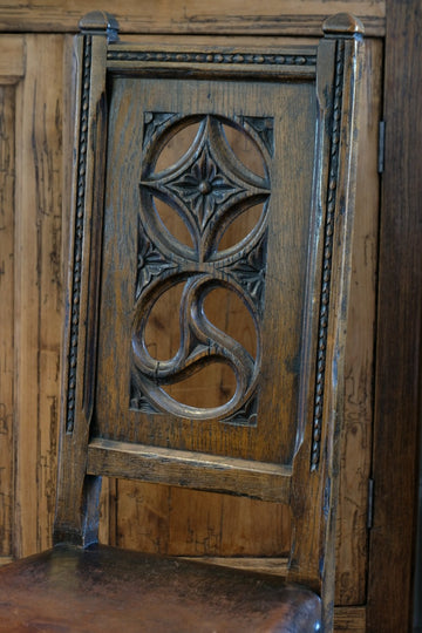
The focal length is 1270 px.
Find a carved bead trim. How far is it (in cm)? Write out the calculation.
Location: (328, 256)
Edge pixels: (314, 467), (342, 45)
Apparent span = √((342 − 314)² + (467 − 45)²) = 423 px
Physical span ≈ 52.3 cm
Distance = focal length × physical span ÷ apparent span = 1270 × 52.3 ÷ 423 = 157.0 cm
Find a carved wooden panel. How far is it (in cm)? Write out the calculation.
Location: (206, 266)
Edge pixels: (196, 449), (213, 83)
Apparent span = √((213 − 196)² + (449 − 83)²) = 366 px
Physical span ≈ 47.7 cm
Distance = focal length × physical span ÷ apparent span = 1270 × 47.7 ÷ 366 = 165.5 cm
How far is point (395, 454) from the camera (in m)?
2.163
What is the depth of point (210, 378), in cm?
218.2
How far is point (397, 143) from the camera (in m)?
2.109
